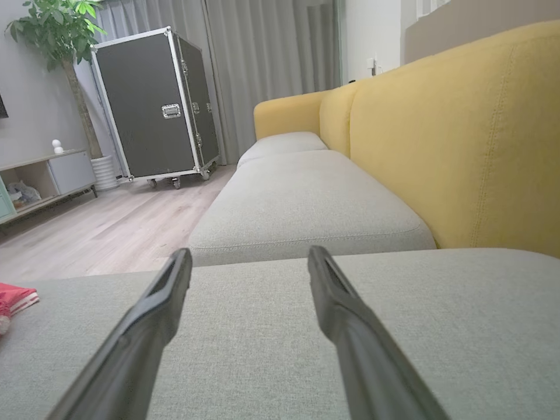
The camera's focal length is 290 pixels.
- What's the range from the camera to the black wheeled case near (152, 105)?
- Approximately 2.42 m
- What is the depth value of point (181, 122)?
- Approximately 2.48 m
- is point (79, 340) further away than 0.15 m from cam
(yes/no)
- Yes
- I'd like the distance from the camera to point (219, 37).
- Approximately 3.26 m
